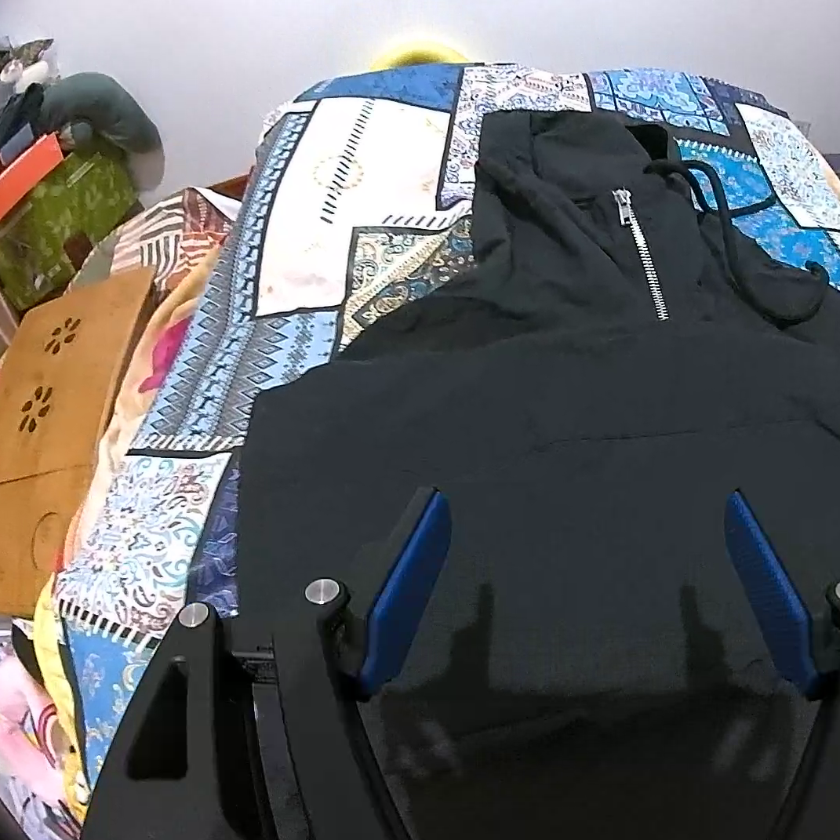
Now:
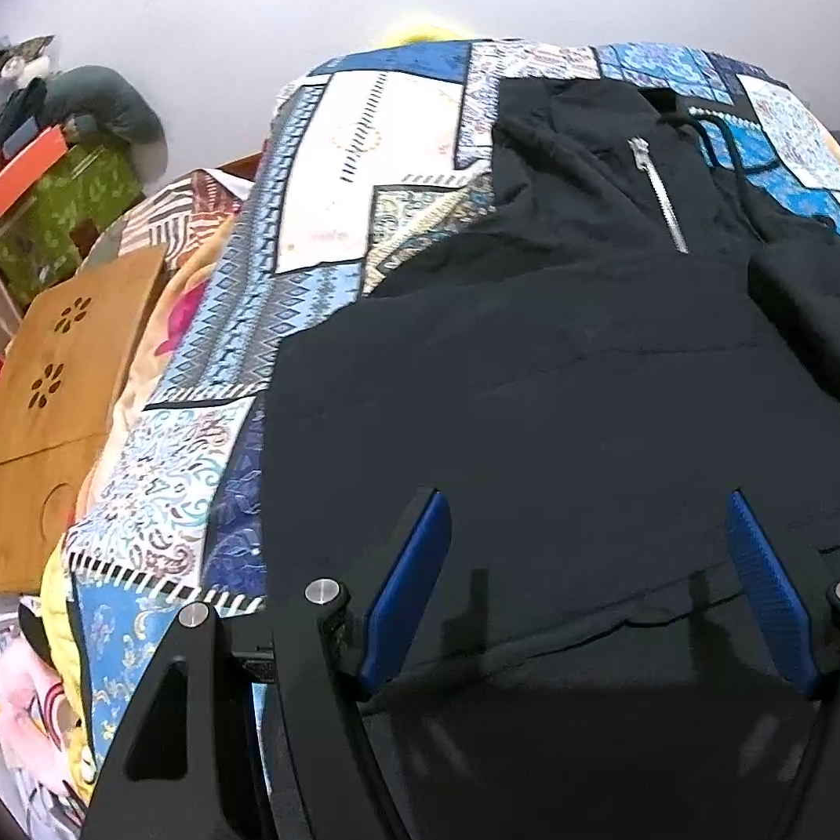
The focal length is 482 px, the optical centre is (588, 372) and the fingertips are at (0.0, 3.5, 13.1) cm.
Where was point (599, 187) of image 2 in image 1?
[579, 245]
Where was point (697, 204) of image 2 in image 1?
[681, 264]
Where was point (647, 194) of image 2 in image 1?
[629, 252]
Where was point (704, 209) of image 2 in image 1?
[688, 269]
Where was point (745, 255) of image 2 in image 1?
[729, 322]
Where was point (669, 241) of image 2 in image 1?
[649, 307]
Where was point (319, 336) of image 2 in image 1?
[292, 397]
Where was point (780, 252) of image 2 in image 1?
[766, 317]
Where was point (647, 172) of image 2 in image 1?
[630, 228]
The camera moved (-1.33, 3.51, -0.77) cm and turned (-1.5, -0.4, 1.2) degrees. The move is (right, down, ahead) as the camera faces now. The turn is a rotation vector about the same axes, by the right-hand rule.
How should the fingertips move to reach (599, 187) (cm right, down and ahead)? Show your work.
In image 1: (579, 245)
Lens distortion: too large to triangulate
Depth ~ 31.0 cm
Right of the camera ~ 0.7 cm
Down from the camera ~ -12.5 cm
Offset = (right, down, depth) - fingertips = (0.7, -12.5, 31.0) - (0.0, 3.5, 13.1) = (0.7, -16.0, 17.9) cm
Would the fingertips close on that exact spot? no
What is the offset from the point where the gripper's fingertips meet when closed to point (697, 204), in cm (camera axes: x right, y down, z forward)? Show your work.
In image 1: (681, 264)
Lens distortion: too large to triangulate
Depth ~ 31.0 cm
Right of the camera ~ 7.5 cm
Down from the camera ~ -11.5 cm
Offset = (right, down, depth) - fingertips = (7.5, -11.5, 31.0) - (0.0, 3.5, 13.1) = (7.5, -15.0, 17.9) cm
Would the fingertips close on that exact spot? no
